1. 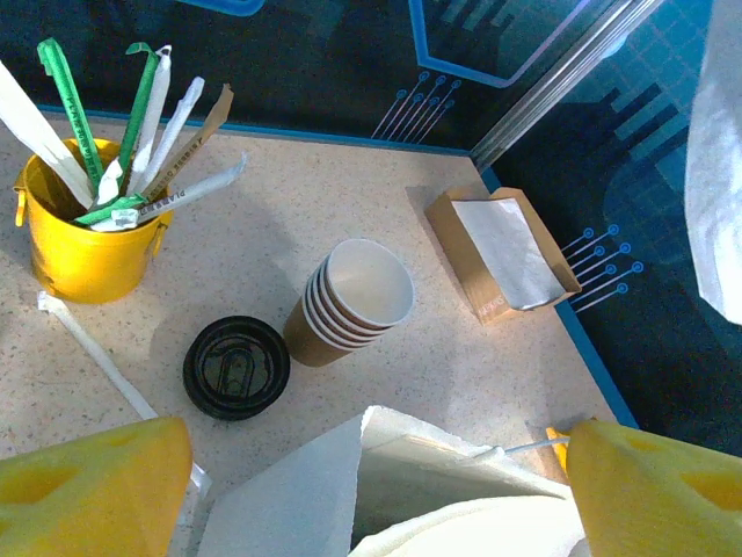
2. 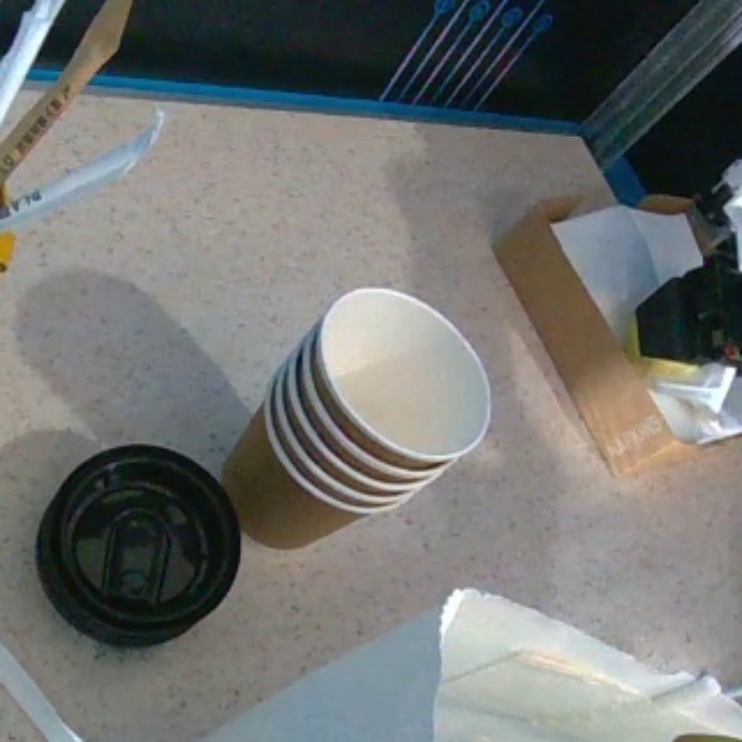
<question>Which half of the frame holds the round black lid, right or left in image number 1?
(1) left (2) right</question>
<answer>1</answer>
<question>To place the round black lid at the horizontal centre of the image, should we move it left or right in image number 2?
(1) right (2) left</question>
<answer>1</answer>
